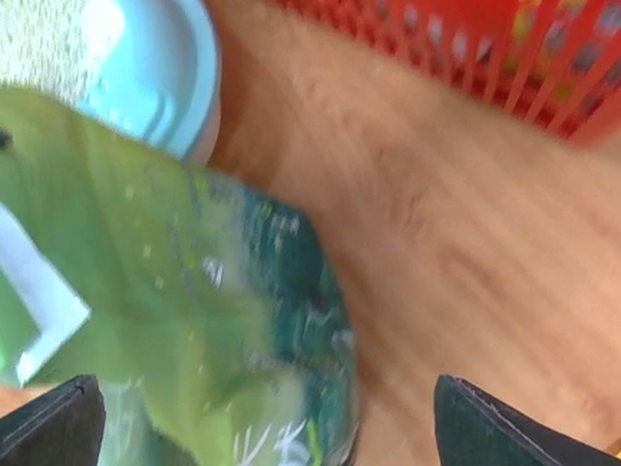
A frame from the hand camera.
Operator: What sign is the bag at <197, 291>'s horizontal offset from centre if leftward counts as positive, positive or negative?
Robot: positive
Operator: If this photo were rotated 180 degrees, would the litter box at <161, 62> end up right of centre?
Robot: yes
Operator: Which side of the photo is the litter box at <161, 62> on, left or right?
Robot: left
